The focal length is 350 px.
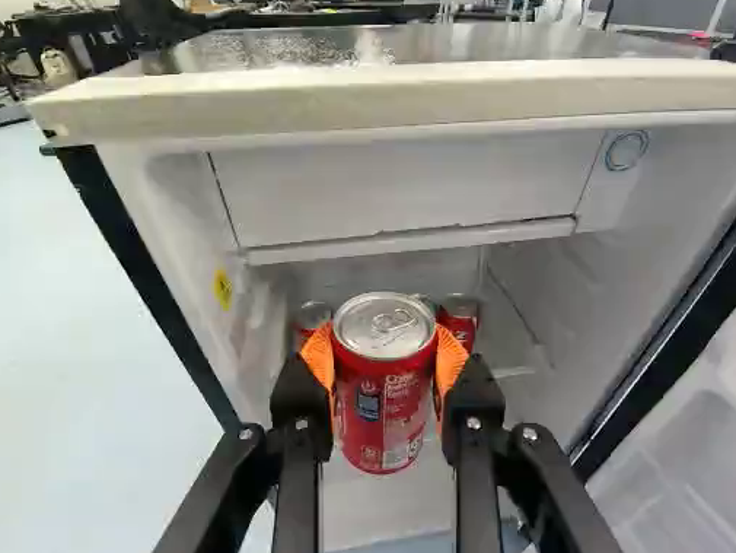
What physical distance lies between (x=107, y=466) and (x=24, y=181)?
220.7 centimetres

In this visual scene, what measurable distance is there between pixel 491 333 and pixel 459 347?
1.318 ft

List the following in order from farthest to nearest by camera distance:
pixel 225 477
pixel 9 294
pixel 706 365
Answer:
pixel 9 294 → pixel 706 365 → pixel 225 477

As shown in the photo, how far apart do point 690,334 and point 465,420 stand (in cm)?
31.0

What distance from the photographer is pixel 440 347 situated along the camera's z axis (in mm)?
172

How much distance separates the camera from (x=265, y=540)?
67.1 centimetres

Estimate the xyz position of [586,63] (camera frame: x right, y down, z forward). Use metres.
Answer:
(0.139, -0.135, 0.215)

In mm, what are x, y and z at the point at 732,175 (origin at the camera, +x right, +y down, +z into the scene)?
(270, -75, 240)

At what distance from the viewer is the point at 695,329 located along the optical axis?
0.293 meters

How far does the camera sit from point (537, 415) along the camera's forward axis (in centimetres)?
54.6

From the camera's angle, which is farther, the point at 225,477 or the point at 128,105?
the point at 128,105

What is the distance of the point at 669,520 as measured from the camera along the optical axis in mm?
280

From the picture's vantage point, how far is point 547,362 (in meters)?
0.505

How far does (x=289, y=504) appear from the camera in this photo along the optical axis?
3.94 inches

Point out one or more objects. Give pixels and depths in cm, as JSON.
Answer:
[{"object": "little fridge", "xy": [416, 86], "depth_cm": 18.2}, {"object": "red soda can", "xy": [386, 401], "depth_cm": 17.6}]

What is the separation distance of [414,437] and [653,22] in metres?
3.596

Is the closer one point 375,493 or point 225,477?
point 225,477

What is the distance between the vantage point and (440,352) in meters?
0.168
